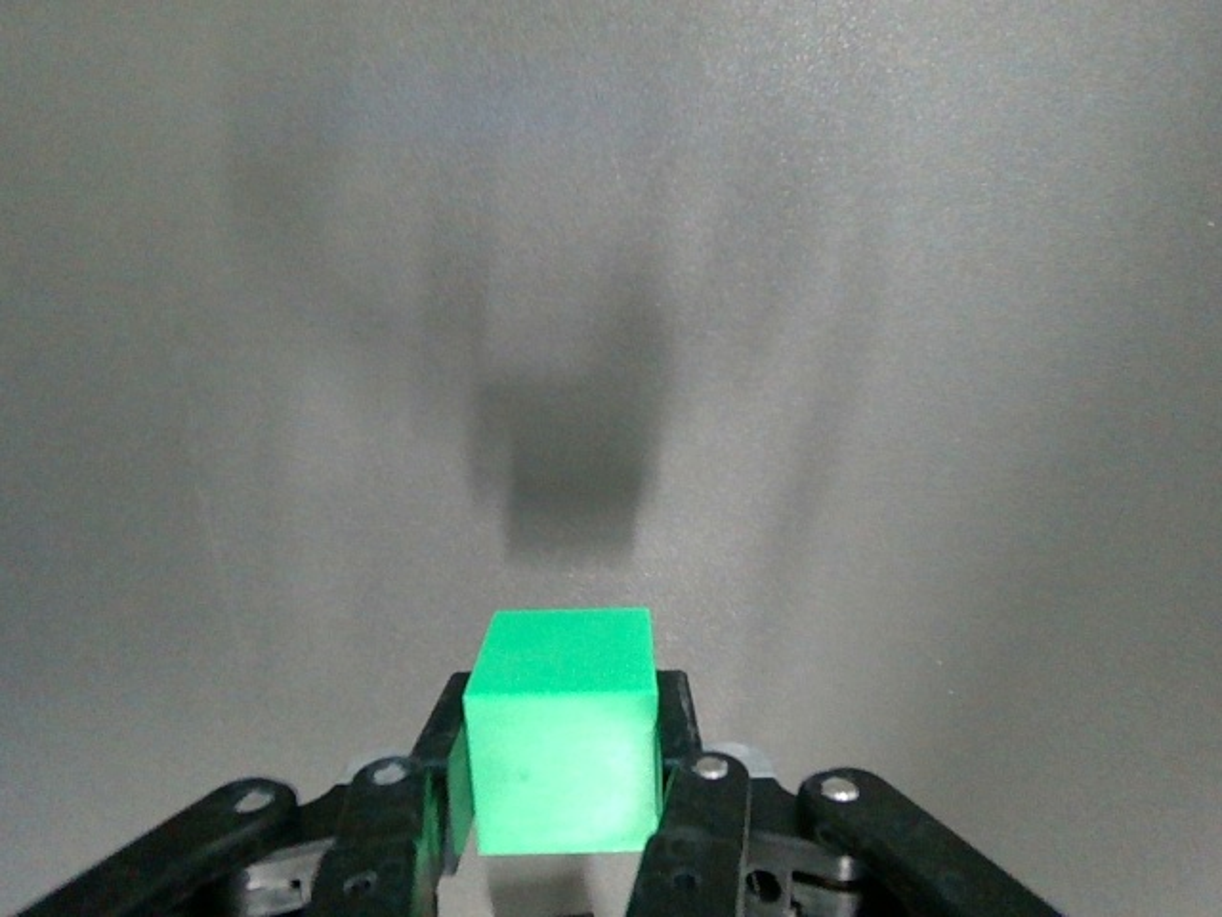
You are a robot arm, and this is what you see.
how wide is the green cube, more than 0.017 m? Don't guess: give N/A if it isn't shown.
Yep.
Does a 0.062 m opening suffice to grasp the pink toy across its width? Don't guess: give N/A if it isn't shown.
N/A
